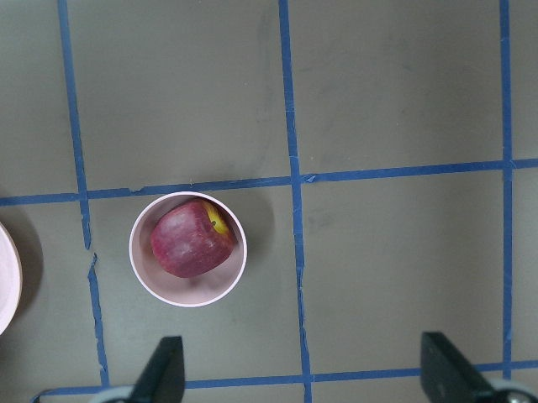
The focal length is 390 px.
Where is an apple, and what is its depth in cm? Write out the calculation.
Location: (193, 239)
Endpoints: (156, 260), (225, 220)
Apparent span = √((225 − 156)² + (260 − 220)²) = 80 px
Real span ≈ 7.9 cm
Distance = focal length × real span / apparent span = 390 × 7.9 / 80 = 38.5 cm
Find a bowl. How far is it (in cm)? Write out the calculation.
Location: (200, 290)
Endpoints: (129, 249), (246, 249)
Apparent span = 246 − 129 = 117 px
Real span ≈ 11.9 cm
Distance = focal length × real span / apparent span = 390 × 11.9 / 117 = 39.7 cm
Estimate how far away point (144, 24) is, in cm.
42.2
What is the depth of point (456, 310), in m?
0.450
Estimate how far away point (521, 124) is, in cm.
42.5
